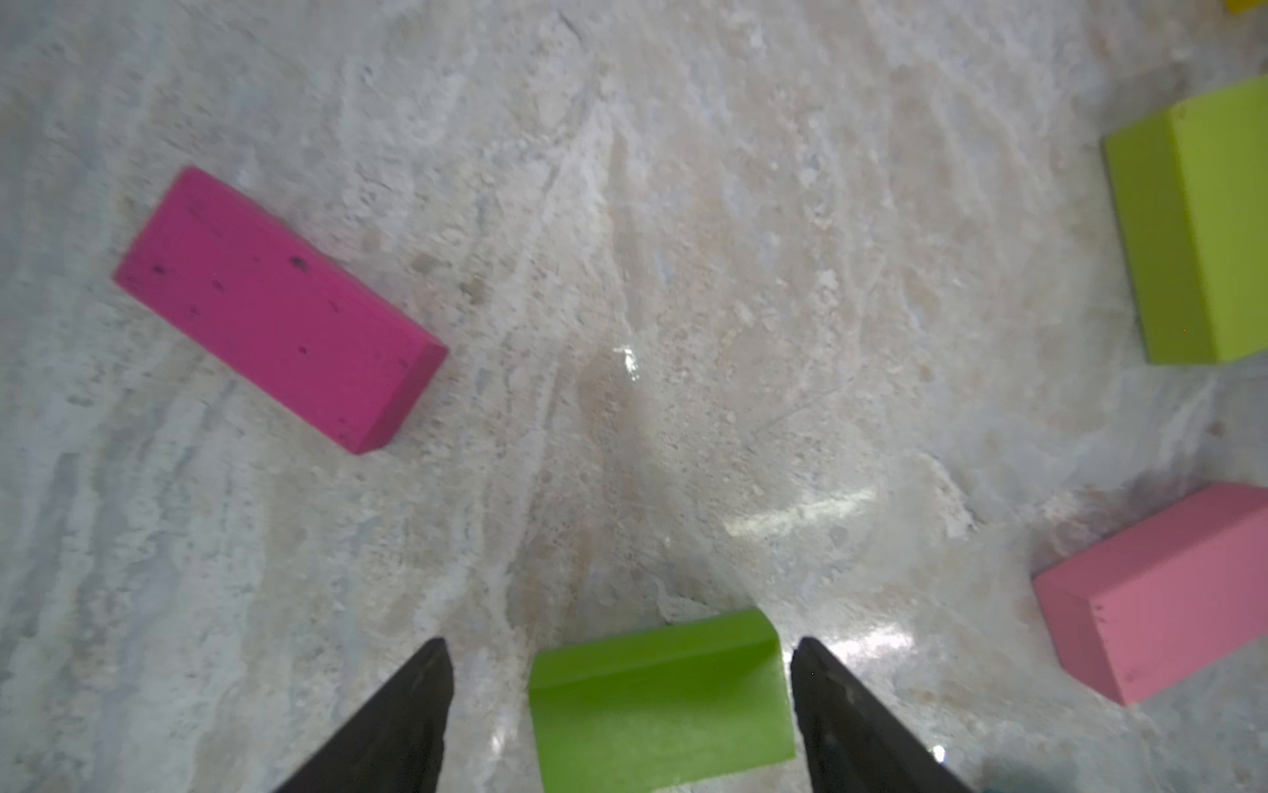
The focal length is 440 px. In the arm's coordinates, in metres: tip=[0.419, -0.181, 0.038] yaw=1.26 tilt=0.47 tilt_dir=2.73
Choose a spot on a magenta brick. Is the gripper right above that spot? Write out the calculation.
Magenta brick: pixel (222, 271)
Spot straight below the gripper: (621, 610)
Error right in the image ≈ -0.085 m
Error up in the image ≈ 0.077 m
Image right, in the arm's axes = (cos(yaw), sin(yaw)) = (cos(1.26), sin(1.26)) = (0.306, 0.952)
Image up, in the arm's axes = (-sin(yaw), cos(yaw)) = (-0.952, 0.306)
Move = error right · image right + error up · image up = -0.085 · (0.306, 0.952) + 0.077 · (-0.952, 0.306) = (-0.099, -0.057) m
Target = tip + move = (0.419, -0.181) + (-0.099, -0.057) = (0.320, -0.238) m
Length of the move = √((-0.099)² + (-0.057)²) = 0.114 m
Lined up (within 0.02 m)? 0.114 ≥ 0.02, so no
